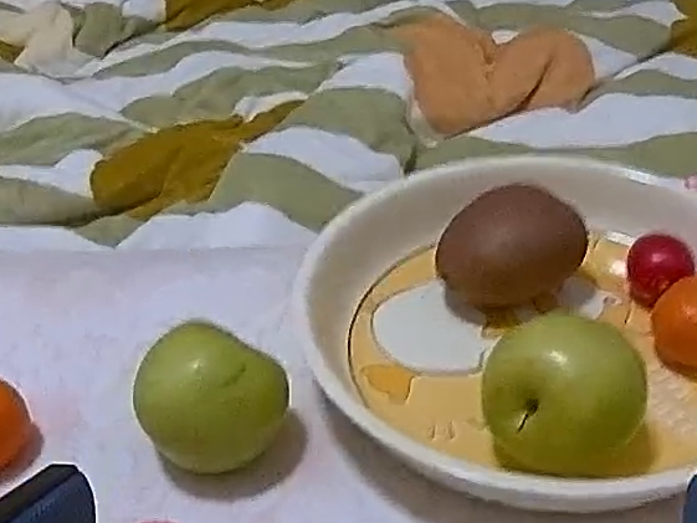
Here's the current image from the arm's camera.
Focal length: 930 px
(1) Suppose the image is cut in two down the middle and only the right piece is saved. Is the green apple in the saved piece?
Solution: no
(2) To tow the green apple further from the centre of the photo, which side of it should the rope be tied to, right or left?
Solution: left
